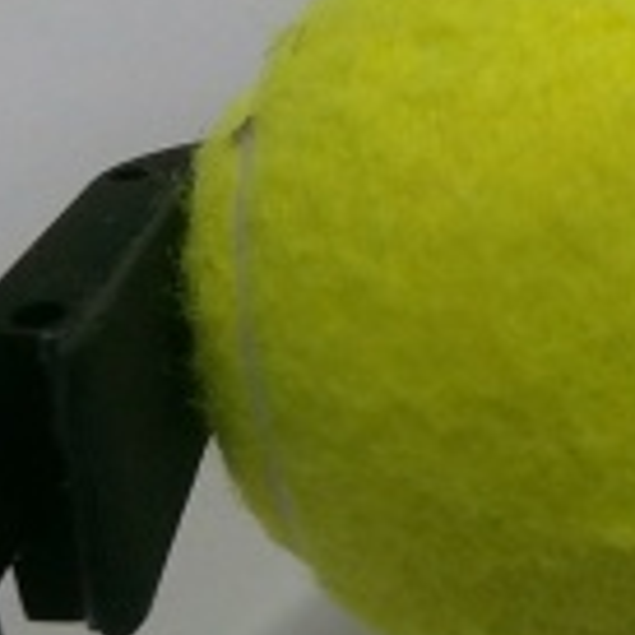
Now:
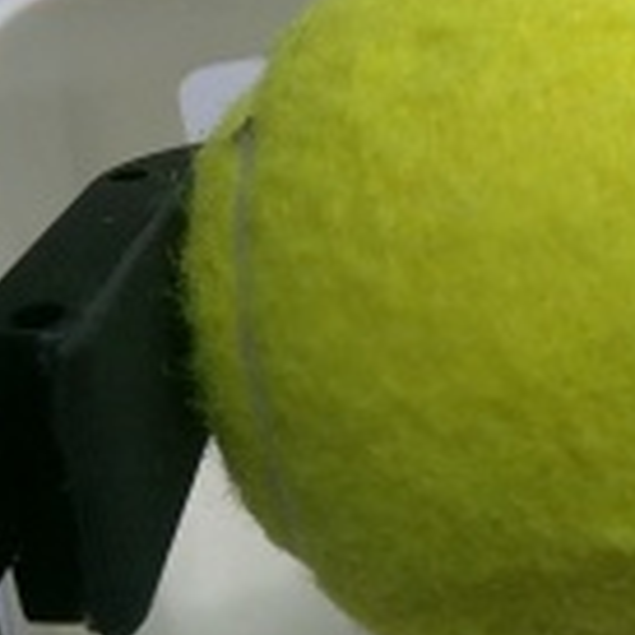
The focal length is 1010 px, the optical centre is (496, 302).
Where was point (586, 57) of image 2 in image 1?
moved
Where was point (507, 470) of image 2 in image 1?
moved
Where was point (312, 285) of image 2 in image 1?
moved
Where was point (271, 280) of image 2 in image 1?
moved
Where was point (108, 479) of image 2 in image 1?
on the gripper
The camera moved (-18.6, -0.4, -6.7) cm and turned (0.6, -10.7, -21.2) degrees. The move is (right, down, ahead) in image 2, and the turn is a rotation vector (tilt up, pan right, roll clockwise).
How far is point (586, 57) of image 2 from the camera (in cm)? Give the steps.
In image 1: it moved, so can't triangulate
Estimated depth ≈ 7.2 cm
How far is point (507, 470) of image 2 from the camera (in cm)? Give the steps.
In image 1: it moved, so can't triangulate
Estimated depth ≈ 7.3 cm
